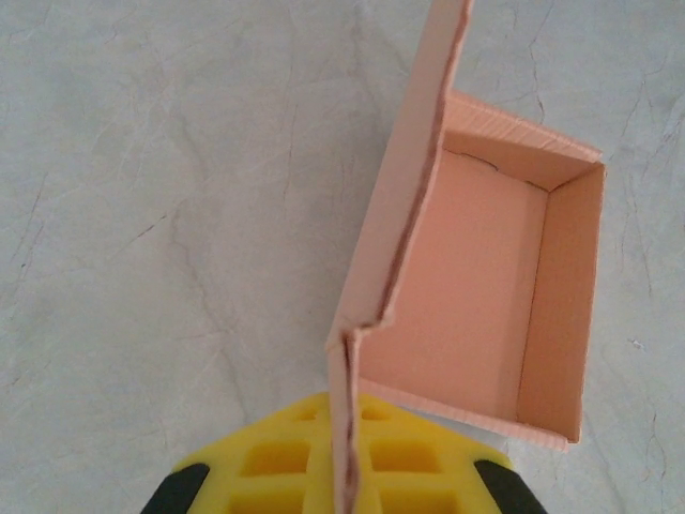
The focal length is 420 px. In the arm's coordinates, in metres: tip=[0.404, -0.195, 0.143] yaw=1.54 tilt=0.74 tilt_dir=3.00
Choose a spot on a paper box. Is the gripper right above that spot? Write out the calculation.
Paper box: pixel (462, 320)
Spot straight below the gripper: (312, 395)
Error right in the picture ≈ 0.078 m
Error up in the picture ≈ 0.037 m
Picture right, in the arm's axes = (cos(yaw), sin(yaw)) = (cos(1.54), sin(1.54)) = (0.031, 1.000)
Picture up, in the arm's axes = (-sin(yaw), cos(yaw)) = (-1.000, 0.031)
Move = error right × picture right + error up × picture up = 0.078 × (0.031, 1.000) + 0.037 × (-1.000, 0.031) = (-0.035, 0.079) m
Target = tip + move = (0.404, -0.195) + (-0.035, 0.079) = (0.369, -0.116) m
Distance to move = √((-0.035)² + 0.079²) = 0.086 m
Lined up (within 0.02 m)? 0.086 ≥ 0.02, so no
